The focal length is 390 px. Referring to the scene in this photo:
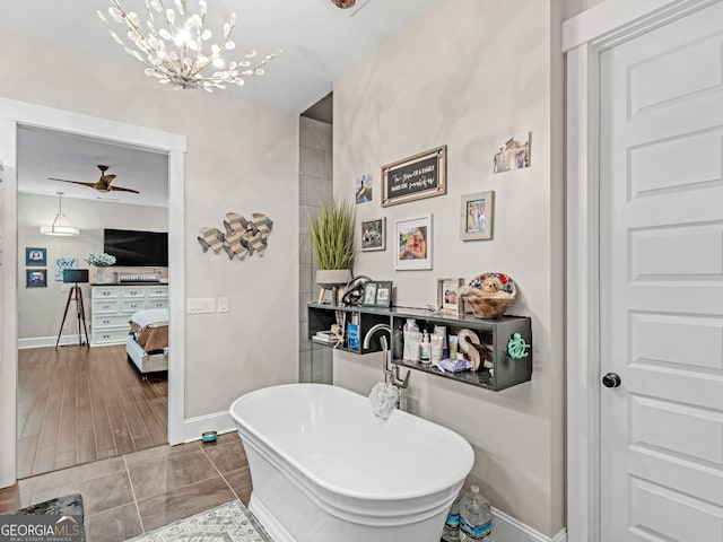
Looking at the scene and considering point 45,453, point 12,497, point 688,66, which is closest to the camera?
point 688,66

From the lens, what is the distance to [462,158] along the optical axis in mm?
2066

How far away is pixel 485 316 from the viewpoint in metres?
1.74

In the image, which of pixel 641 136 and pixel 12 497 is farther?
pixel 12 497

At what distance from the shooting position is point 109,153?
4.58 meters

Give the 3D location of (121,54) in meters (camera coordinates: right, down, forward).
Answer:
(-1.66, -1.50, 2.73)

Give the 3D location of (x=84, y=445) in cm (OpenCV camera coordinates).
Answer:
(-209, 132, 298)

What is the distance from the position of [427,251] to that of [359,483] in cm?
134

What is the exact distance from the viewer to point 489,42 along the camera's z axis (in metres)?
1.94

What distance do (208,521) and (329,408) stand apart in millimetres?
856

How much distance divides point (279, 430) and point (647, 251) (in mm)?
2110

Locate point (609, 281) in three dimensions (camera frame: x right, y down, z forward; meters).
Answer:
(1.06, 0.05, 1.68)

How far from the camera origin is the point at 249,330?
3.40m

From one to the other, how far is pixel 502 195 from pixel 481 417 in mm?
1088

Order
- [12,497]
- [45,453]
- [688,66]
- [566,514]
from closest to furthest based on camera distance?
1. [688,66]
2. [566,514]
3. [12,497]
4. [45,453]

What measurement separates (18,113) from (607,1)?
3267mm

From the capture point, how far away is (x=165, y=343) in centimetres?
479

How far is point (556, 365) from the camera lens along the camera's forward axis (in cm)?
173

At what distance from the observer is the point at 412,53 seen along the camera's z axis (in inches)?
93.4

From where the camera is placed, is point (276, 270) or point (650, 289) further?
point (276, 270)

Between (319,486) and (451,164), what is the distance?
165cm

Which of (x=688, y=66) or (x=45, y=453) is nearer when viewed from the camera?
(x=688, y=66)

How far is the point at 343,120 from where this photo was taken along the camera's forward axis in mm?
2939
